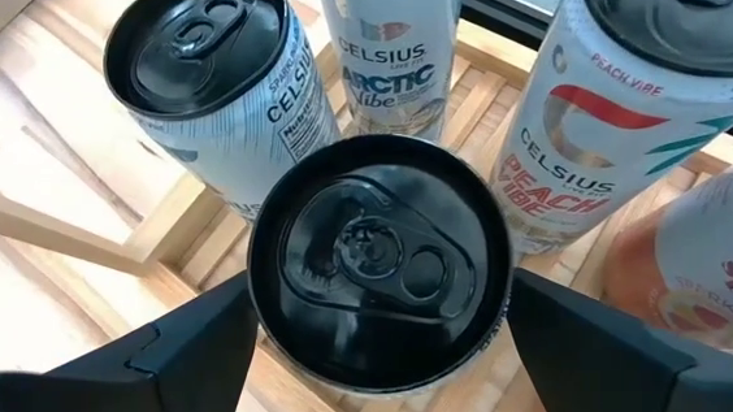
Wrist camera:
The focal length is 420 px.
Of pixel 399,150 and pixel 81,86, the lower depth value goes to pixel 399,150.
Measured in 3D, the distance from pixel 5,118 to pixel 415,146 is 0.37 metres.
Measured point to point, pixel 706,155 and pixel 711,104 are 0.17 metres apart.
